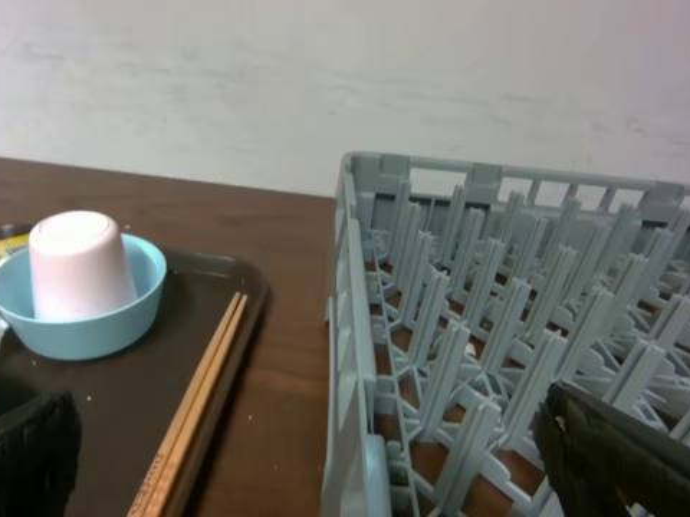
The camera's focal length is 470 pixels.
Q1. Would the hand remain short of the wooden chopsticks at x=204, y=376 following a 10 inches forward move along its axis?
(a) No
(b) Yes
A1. a

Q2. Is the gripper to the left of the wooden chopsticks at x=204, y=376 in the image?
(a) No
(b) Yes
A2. a

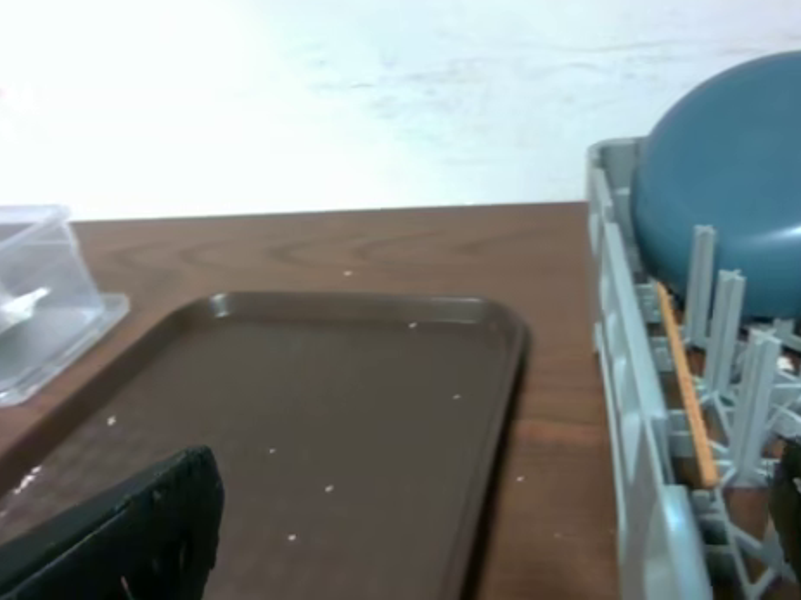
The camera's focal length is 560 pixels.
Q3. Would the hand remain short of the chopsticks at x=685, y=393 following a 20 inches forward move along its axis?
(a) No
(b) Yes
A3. a

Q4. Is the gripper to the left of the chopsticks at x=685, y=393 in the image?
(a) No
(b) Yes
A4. b

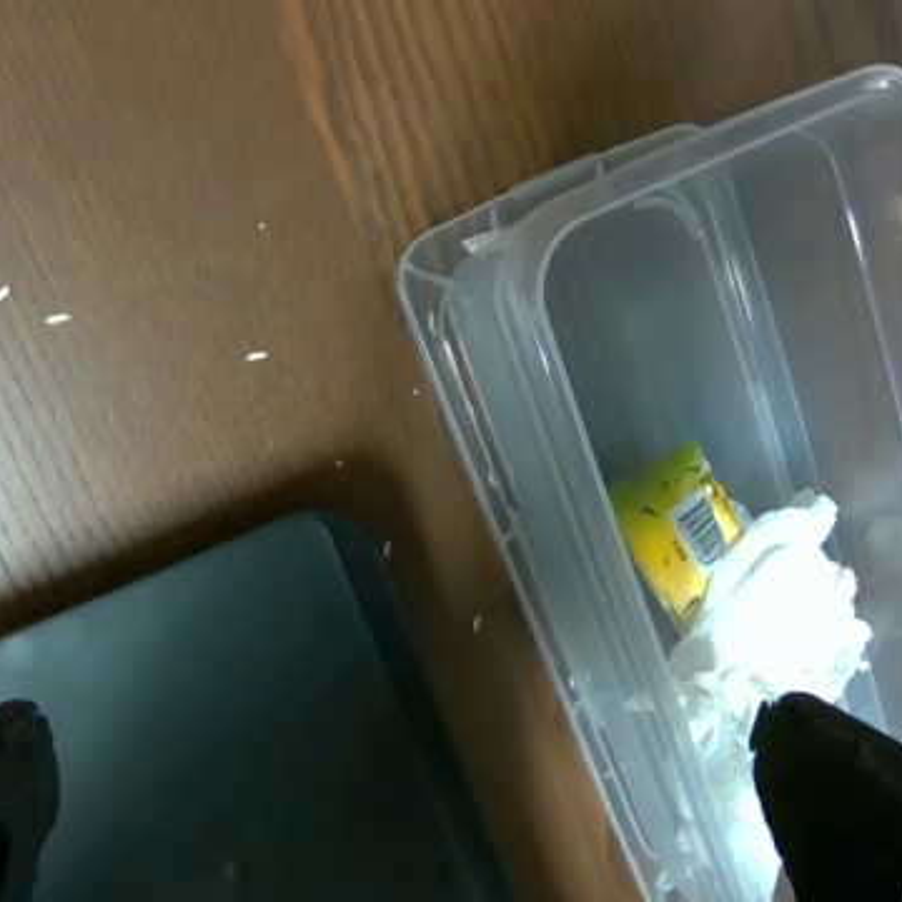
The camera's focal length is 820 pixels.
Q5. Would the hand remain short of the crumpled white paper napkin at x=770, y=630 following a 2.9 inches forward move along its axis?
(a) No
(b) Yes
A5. b

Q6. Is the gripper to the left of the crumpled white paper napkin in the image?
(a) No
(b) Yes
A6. b

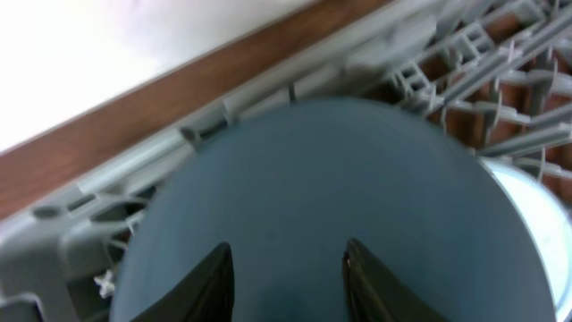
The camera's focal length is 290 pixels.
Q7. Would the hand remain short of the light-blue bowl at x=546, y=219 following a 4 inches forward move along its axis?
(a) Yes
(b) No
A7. b

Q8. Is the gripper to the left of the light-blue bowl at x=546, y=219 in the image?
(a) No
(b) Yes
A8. b

